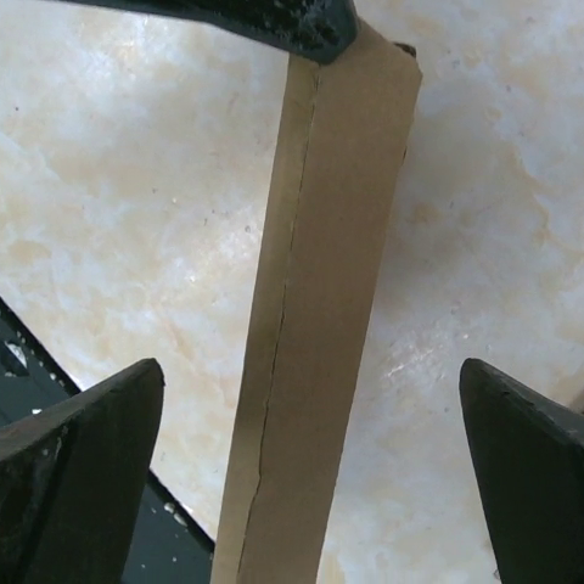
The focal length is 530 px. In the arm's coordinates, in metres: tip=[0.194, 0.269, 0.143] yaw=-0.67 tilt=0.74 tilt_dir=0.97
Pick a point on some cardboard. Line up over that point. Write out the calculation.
Cardboard: at (348, 104)
Where the gripper would land: (311, 368)
Gap right in the image ≈ 0.011 m
Gap up in the image ≈ 0.067 m
Image right, in the arm's axes = (cos(yaw), sin(yaw)) = (cos(-0.67), sin(-0.67)) = (0.784, -0.621)
Image up, in the arm's axes = (-sin(yaw), cos(yaw)) = (0.621, 0.784)
Move = gap right * image right + gap up * image up = 0.011 * (0.784, -0.621) + 0.067 * (0.621, 0.784) = (0.050, 0.046) m
Goal = tip + move = (0.194, 0.269) + (0.050, 0.046) = (0.244, 0.315) m
Length of the move = sqrt(0.050^2 + 0.046^2) = 0.068 m
Lined up before the move (within 0.02 m)? 0.068 >= 0.02, so no
